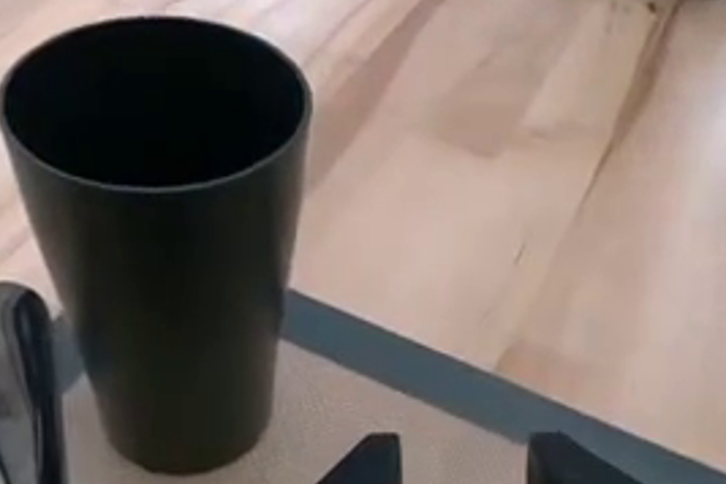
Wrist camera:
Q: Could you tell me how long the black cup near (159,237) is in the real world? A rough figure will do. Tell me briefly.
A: In real life, the black cup near (159,237) is about 0.14 m long.
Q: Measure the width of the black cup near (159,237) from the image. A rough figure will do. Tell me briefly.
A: For the black cup near (159,237), the width is 0.07 m.
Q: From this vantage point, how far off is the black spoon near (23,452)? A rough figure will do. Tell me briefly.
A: The black spoon near (23,452) sits 0.18 m from the camera.
